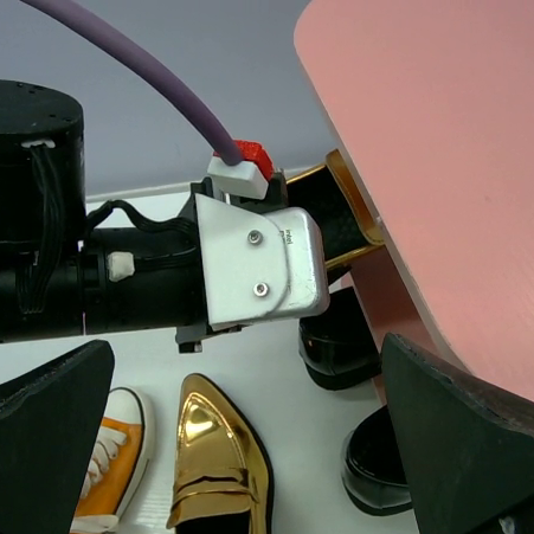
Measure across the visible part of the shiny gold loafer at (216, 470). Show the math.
Real span ≈ 10.2 cm
Edge pixels: (175, 470), (271, 472)
Span in the image = sqrt((271 - 175)^2 + (472 - 470)^2) = 96 px
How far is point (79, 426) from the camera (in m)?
0.122
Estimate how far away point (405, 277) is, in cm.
21.1
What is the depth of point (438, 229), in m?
0.210
